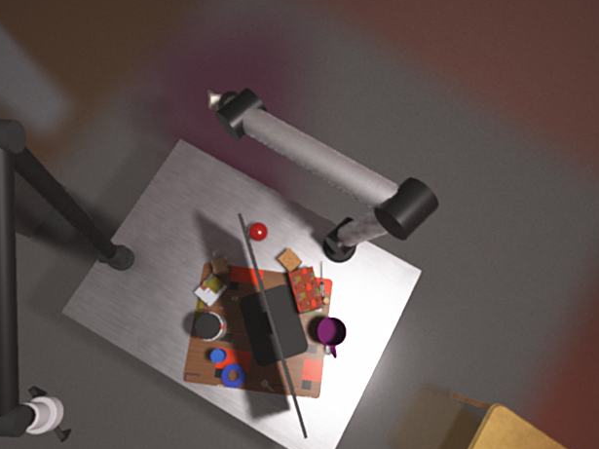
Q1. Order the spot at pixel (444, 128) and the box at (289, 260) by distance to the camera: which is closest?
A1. the box at (289, 260)

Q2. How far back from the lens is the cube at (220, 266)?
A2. approximately 1.37 m

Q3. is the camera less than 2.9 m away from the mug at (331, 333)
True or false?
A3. true

